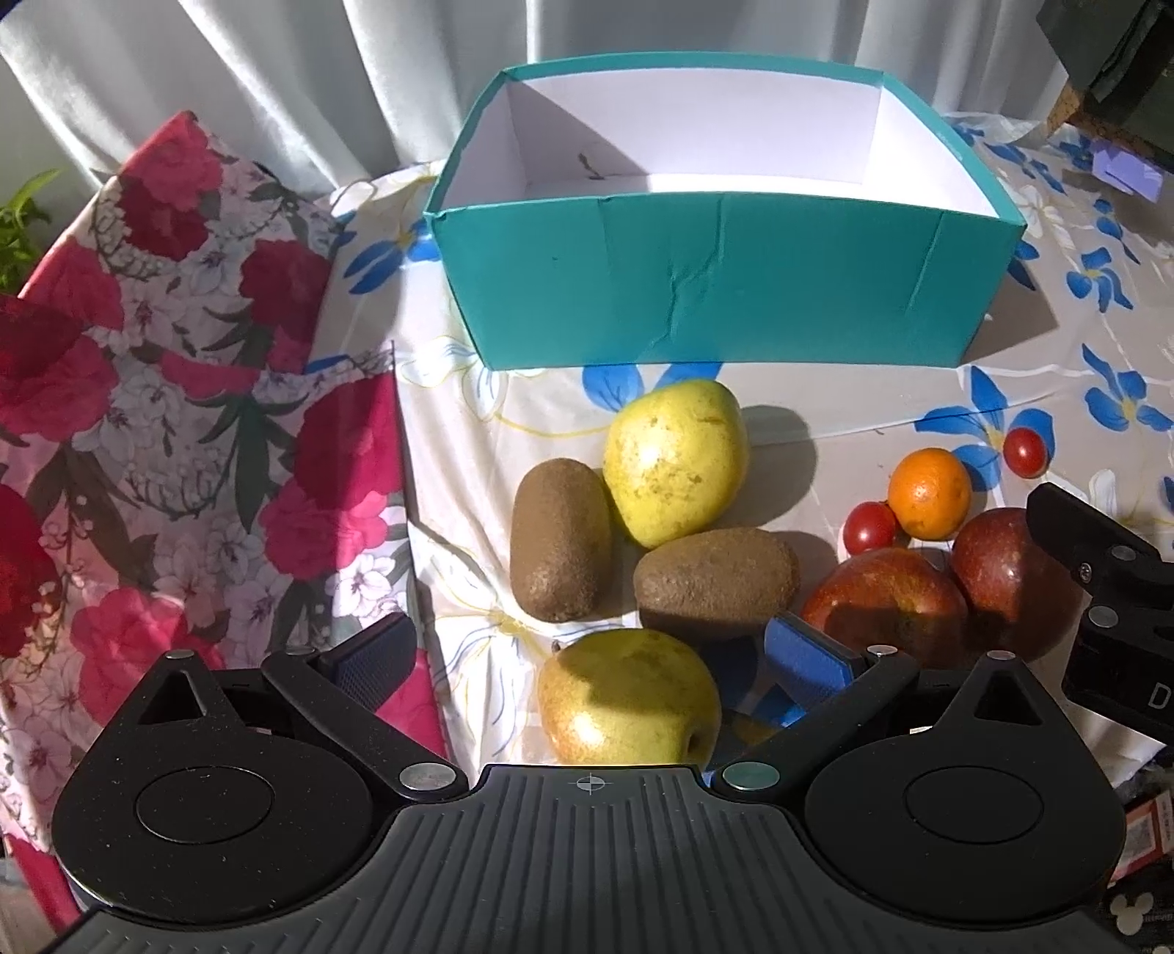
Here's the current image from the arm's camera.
Judging by the image, how wide do you think the yellow pear located at 679,445 is? Tell me briefly.
Answer: roughly 0.060 m
How far is the teal box located at 625,207 to the floral red gift bag located at 210,498? Tell me briefly.
Answer: Roughly 0.265 m.
closest to cam between the yellow pear located at 679,445 and the floral red gift bag located at 210,498? Tell me briefly.
Answer: Looks like the yellow pear.
camera to the teal box located at 625,207 distance pls
Tell me briefly.
Answer: Close to 0.205 m.
